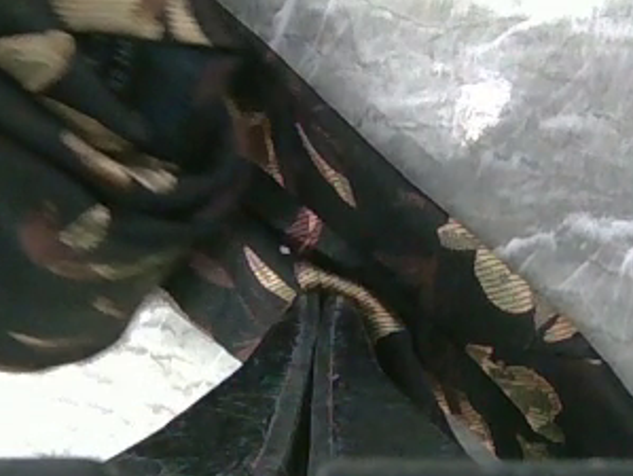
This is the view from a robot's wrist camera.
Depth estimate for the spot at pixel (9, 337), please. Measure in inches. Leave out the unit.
5
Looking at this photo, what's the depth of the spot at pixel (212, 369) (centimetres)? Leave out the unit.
18
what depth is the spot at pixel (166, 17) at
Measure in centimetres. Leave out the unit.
12
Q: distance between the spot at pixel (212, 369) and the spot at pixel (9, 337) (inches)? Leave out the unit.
2
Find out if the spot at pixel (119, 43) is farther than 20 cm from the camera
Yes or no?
no
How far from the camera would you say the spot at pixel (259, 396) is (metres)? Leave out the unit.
0.10
